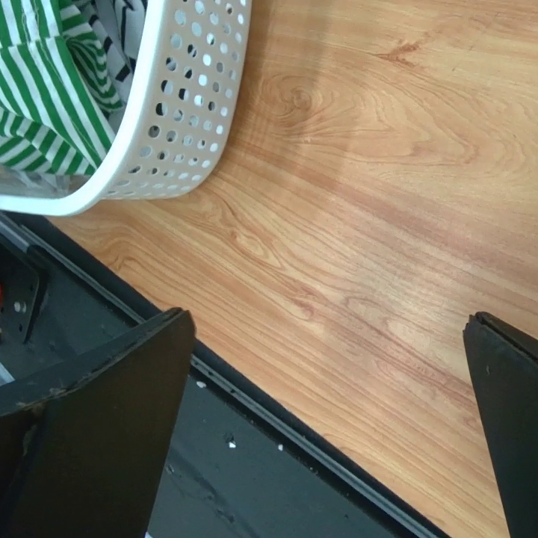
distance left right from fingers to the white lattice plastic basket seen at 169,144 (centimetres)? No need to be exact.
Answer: 8 cm left
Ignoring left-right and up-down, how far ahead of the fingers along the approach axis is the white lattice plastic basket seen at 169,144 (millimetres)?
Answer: 130 mm
